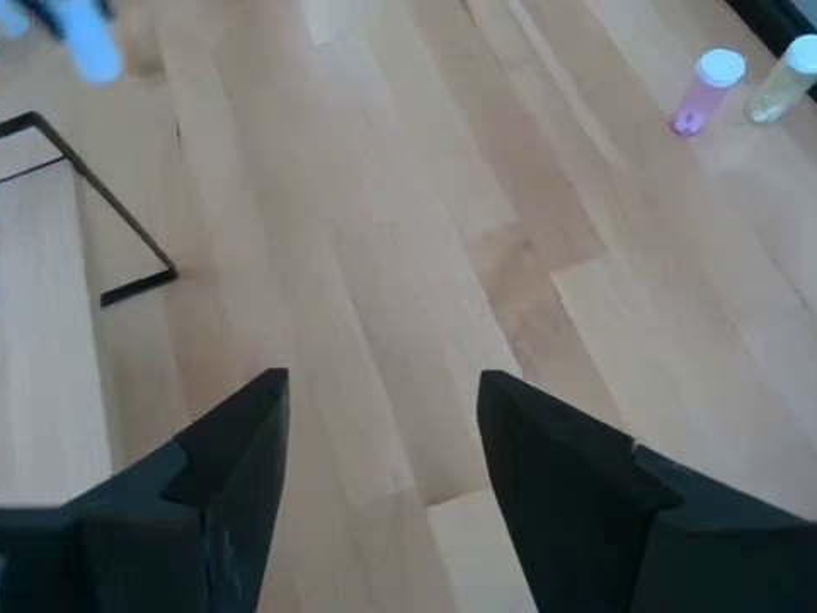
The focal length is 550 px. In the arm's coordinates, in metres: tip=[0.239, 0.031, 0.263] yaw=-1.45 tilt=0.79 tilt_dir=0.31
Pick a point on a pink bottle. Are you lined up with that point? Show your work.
Pink bottle: at (719, 68)
Going straight down, the gripper lands at: (424, 497)
Offset right in the picture ≈ 0.220 m
Offset up in the picture ≈ 0.265 m
Picture right, in the arm's axes = (cos(yaw), sin(yaw)) = (cos(-1.45), sin(-1.45)) = (0.121, -0.993)
Picture up, in the arm's axes = (-sin(yaw), cos(yaw)) = (0.993, 0.121)
Move = offset right × picture right + offset up × picture up = 0.220 × (0.121, -0.993) + 0.265 × (0.993, 0.121) = (0.290, -0.186) m
Target = tip + move = (0.239, 0.031) + (0.290, -0.186) = (0.529, -0.155) m
Length of the move = √(0.290² + (-0.186)²) = 0.345 m
Lined up (within 0.02 m)? 0.345 ≥ 0.02, so no
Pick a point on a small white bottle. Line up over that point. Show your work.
Small white bottle: at (811, 57)
Going straight down, the gripper lands at: (424, 497)
Offset right in the picture ≈ 0.275 m
Offset up in the picture ≈ 0.266 m
Picture right, in the arm's axes = (cos(yaw), sin(yaw)) = (cos(-1.45), sin(-1.45)) = (0.121, -0.993)
Picture up, in the arm's axes = (-sin(yaw), cos(yaw)) = (0.993, 0.121)
Move = offset right × picture right + offset up × picture up = 0.275 × (0.121, -0.993) + 0.266 × (0.993, 0.121) = (0.297, -0.241) m
Target = tip + move = (0.239, 0.031) + (0.297, -0.241) = (0.536, -0.210) m
Length of the move = √(0.297² + (-0.241)²) = 0.382 m
Lined up already (within 0.02 m)? 0.382 ≥ 0.02, so no
